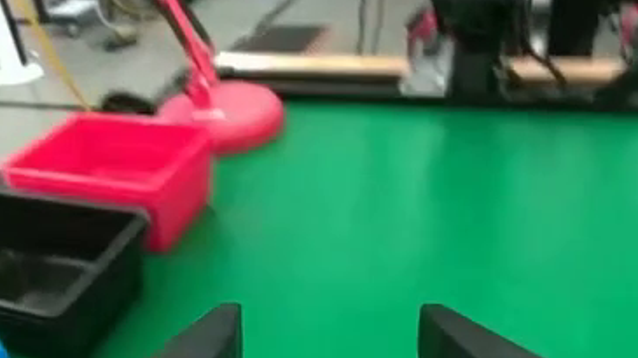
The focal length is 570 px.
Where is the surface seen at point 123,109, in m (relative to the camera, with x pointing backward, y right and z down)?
(-0.677, -0.236, -0.083)

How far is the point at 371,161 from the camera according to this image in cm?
57.1

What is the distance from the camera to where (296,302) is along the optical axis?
400 millimetres

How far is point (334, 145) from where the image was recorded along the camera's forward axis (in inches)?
23.92

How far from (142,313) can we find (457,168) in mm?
317

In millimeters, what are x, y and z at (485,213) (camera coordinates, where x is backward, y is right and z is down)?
(-481, 137, 30)

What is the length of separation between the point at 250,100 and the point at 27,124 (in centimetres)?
259.5

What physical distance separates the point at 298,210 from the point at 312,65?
0.336 meters

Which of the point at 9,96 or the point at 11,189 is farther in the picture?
the point at 9,96

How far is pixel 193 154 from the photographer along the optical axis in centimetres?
47.2

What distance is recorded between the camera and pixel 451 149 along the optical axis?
0.584 metres

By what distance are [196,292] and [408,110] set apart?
0.356 m

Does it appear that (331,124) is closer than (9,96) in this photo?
Yes

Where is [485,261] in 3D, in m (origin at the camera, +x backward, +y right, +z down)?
(-0.426, 0.123, 0.062)

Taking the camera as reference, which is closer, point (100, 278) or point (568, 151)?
point (100, 278)

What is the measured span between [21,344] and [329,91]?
0.465 m

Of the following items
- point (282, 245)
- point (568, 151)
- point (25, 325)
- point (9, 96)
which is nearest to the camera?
point (25, 325)

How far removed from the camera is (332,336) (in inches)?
14.57

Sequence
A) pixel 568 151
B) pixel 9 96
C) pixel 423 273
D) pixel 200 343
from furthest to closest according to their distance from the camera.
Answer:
pixel 9 96
pixel 568 151
pixel 423 273
pixel 200 343

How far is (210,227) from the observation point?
1.611 feet

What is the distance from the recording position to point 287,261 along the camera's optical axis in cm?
44.2

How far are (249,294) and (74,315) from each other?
0.415 feet

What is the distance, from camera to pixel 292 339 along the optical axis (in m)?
0.369
